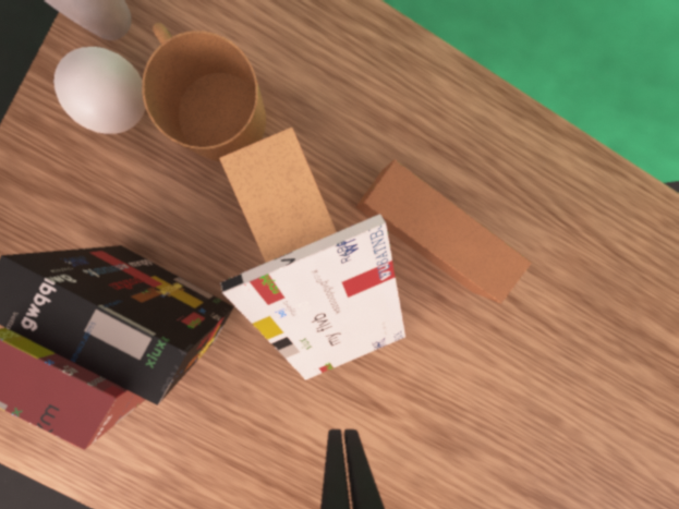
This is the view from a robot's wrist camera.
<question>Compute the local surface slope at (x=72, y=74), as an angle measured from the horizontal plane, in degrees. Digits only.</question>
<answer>10</answer>
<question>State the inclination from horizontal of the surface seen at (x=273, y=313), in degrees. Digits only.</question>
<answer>49</answer>
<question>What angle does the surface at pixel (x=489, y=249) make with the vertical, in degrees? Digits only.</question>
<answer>90</answer>
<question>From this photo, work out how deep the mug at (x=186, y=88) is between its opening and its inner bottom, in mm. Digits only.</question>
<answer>68</answer>
